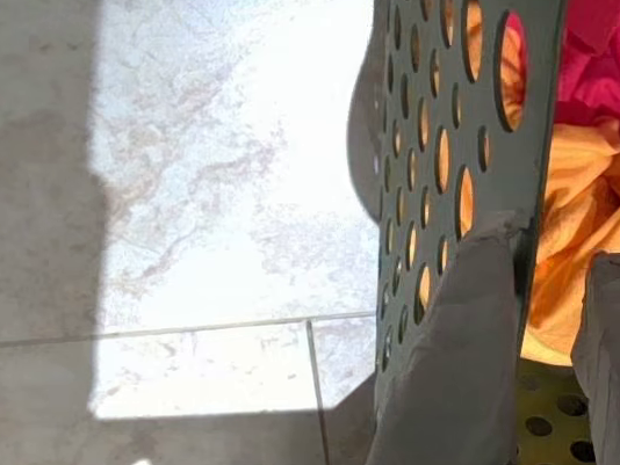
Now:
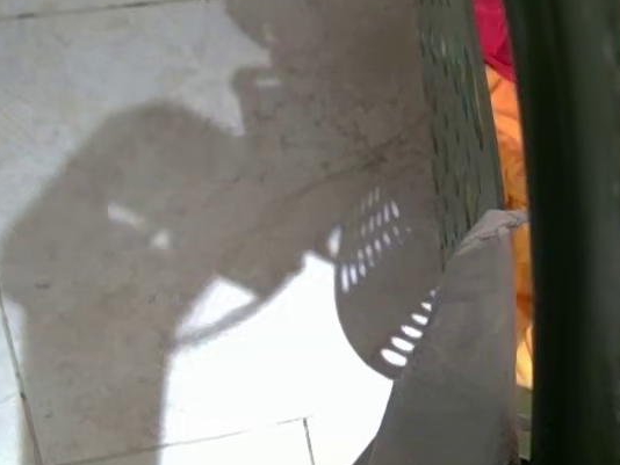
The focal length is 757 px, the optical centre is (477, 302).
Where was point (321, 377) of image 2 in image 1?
[333, 267]
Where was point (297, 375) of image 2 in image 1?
[301, 261]
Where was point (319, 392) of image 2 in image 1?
[329, 286]
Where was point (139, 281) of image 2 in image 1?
[66, 106]
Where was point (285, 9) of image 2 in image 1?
out of view
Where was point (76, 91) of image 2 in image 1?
out of view
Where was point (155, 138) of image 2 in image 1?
out of view
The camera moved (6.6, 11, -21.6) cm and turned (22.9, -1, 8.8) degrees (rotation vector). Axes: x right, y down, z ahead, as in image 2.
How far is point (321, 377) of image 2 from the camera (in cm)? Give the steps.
Match in image 1: (333, 267)
Lens distortion: small
With the camera's turn undone = (333, 267) rotated by (-22.9, 1, -8.8) degrees = (358, 604)
Shift in y = 604 - 377 = 227 px
Pixels from centre = 604 - 302 = 302 px
Depth = (focal length · move down - pixels from centre · move ahead) / shift = (757 · 11 - 302 · (-21.6)) / 227 = (8327 - (-6523.2)) / 227 = 14850.2 / 227 = 65.4 cm
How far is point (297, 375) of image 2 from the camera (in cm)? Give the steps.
Match in image 1: (301, 261)
Lens distortion: small
With the camera's turn undone = (301, 261) rotated by (-22.9, 1, -8.8) degrees = (323, 602)
Shift in y = 602 - 375 = 227 px
Pixels from centre = 602 - 302 = 300 px
Depth = (focal length · move down - pixels from centre · move ahead) / shift = (757 · 11 - 300 · (-21.6)) / 227 = (8327 - (-6480)) / 227 = 14807 / 227 = 65.2 cm
